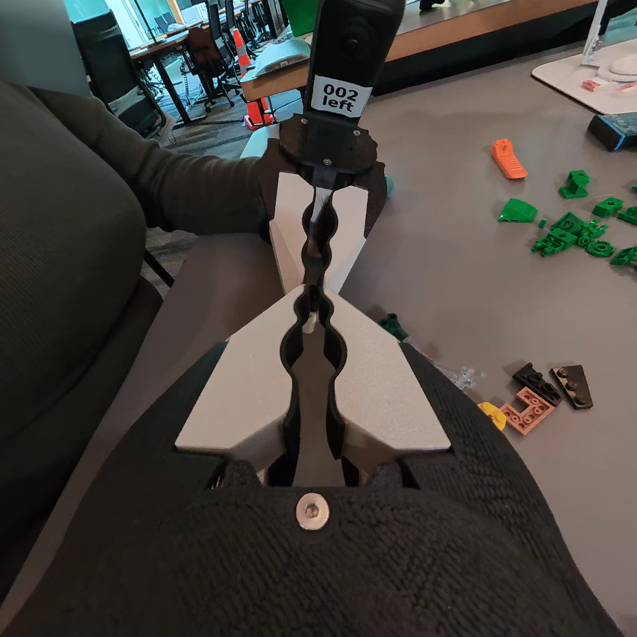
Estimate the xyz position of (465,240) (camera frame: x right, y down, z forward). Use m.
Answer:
(0.132, -0.070, 0.255)

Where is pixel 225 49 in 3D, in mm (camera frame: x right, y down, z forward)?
(-1213, -3530, 3665)

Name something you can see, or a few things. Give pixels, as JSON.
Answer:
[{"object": "black rod", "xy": [312, 303]}]

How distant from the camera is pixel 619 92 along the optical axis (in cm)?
33.2

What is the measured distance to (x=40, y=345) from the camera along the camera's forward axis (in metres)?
0.185

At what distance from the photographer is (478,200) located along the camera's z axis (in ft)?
0.932

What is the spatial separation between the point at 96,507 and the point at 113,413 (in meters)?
0.219

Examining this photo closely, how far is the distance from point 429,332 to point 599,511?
0.118 meters

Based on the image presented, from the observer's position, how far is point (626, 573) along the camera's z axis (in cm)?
11.9

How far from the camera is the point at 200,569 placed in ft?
0.144

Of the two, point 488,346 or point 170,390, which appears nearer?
point 170,390

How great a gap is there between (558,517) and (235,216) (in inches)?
13.91

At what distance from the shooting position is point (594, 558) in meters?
0.124

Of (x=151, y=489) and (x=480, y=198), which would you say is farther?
(x=480, y=198)

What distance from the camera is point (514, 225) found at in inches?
9.93

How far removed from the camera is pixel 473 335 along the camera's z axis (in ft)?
0.652

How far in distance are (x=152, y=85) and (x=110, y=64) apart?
301.0 centimetres

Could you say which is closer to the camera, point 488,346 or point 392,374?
point 392,374
